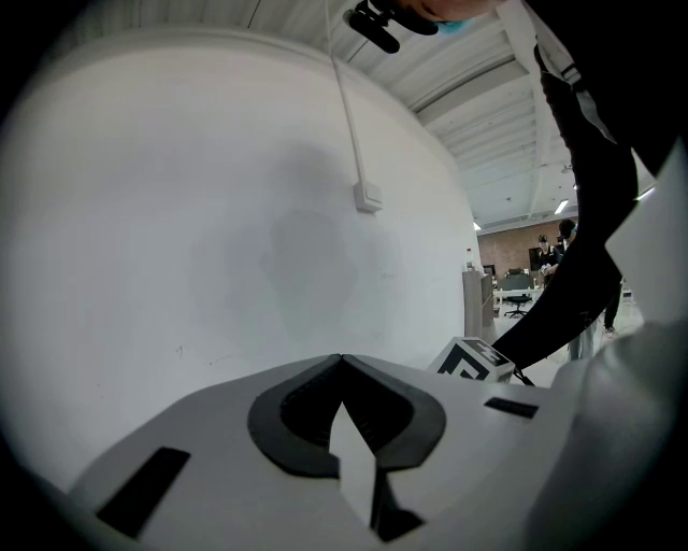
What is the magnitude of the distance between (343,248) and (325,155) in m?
0.301

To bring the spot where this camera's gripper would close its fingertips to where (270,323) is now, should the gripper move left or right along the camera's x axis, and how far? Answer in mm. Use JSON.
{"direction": "left", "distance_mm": 163}

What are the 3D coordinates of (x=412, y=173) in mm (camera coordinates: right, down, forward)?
(374, -544, 757)

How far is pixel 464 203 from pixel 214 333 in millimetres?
2186

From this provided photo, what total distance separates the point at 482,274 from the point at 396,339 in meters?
1.049

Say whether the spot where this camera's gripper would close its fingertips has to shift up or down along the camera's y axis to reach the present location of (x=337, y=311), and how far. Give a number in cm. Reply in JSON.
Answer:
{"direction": "down", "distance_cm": 4.4}

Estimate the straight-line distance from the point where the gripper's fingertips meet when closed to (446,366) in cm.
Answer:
12.1

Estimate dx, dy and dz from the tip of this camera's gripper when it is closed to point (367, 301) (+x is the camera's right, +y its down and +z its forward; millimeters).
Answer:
(65, 29, 370)

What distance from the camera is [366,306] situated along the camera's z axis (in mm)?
477

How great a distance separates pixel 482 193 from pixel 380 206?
11.911 ft

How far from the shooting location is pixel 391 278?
1.821ft

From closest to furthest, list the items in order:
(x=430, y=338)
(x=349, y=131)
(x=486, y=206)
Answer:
(x=349, y=131), (x=430, y=338), (x=486, y=206)

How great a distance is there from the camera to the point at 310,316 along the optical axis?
37.5 centimetres

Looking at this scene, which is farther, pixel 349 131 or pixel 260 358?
pixel 349 131

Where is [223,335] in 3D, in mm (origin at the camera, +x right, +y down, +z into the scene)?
(-236, 120, 267)

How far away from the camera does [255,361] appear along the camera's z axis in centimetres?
29.7

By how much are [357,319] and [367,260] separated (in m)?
0.177

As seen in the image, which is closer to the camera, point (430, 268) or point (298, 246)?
point (298, 246)

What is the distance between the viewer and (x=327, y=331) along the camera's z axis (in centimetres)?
39.7

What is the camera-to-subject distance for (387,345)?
518mm

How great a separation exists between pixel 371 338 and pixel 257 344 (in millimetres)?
324

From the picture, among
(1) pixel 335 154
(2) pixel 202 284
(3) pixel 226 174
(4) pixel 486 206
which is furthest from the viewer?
(4) pixel 486 206

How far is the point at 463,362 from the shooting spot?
0.429 ft

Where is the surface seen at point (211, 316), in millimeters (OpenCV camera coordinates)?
(-254, 82, 258)

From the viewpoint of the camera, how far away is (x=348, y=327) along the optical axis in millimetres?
434

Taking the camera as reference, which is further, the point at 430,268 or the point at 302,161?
the point at 430,268

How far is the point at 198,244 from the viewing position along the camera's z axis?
0.828 ft
